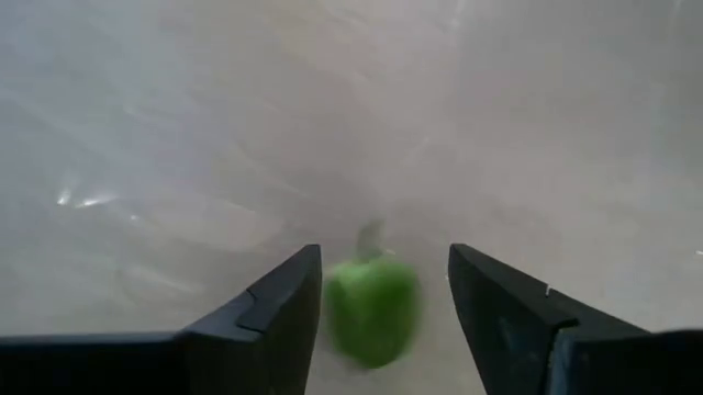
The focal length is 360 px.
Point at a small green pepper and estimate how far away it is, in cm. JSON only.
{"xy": [372, 307], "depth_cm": 13.5}
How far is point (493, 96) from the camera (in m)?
0.144
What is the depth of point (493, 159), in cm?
14.2
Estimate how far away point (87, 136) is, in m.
0.135
